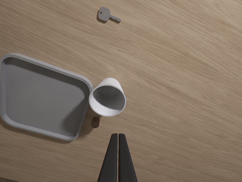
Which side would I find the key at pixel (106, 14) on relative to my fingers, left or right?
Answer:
left
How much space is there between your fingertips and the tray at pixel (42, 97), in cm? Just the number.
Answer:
32.5
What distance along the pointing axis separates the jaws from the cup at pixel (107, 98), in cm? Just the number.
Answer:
21.2
